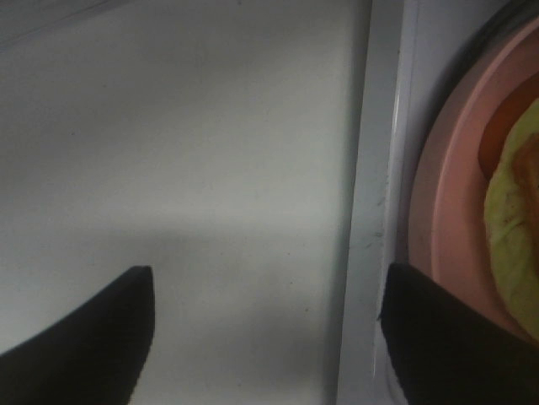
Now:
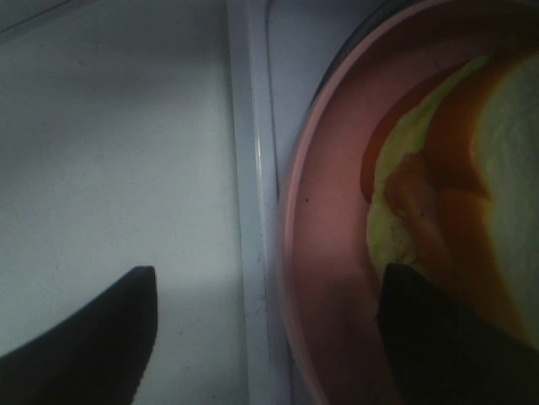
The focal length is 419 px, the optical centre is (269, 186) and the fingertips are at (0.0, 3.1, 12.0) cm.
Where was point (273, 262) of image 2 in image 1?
[393, 205]
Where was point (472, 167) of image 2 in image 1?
out of view
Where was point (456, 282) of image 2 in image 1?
out of view
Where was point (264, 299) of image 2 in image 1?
[380, 236]
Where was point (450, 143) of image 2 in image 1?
out of view
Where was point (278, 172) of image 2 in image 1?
[408, 126]
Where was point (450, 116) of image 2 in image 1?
out of view
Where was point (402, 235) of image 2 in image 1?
[515, 201]
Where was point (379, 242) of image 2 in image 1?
[494, 204]
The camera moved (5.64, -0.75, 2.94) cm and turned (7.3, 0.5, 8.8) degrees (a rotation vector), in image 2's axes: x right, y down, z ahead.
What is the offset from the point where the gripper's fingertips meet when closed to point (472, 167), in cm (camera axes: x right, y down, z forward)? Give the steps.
Match in image 1: out of view, so can't triangulate
Depth by eye ~ 14.8 cm
Right of the camera = (x - centre x) * depth / focal length = (472 - 269) * 14.8 / 419 = 7.2 cm
Down from the camera = (y - centre y) * depth / focal length = (167 - 186) * 14.8 / 419 = -0.7 cm
Offset = (right, down, depth) - fingertips = (7.2, -0.7, 14.8) - (0.0, 3.1, 12.0) = (7.2, -3.8, 2.8) cm
Between the fingers? no
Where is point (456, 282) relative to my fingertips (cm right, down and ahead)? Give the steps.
Match in image 1: out of view, so can't triangulate
Depth by eye ~ 15.7 cm
Right of the camera = (x - centre x) * depth / focal length = (456 - 269) * 15.7 / 419 = 7.0 cm
Down from the camera = (y - centre y) * depth / focal length = (282 - 186) * 15.7 / 419 = 3.6 cm
Offset = (right, down, depth) - fingertips = (7.0, 3.6, 15.7) - (0.0, 3.1, 12.0) = (7.0, 0.5, 3.7) cm
Between the fingers? no
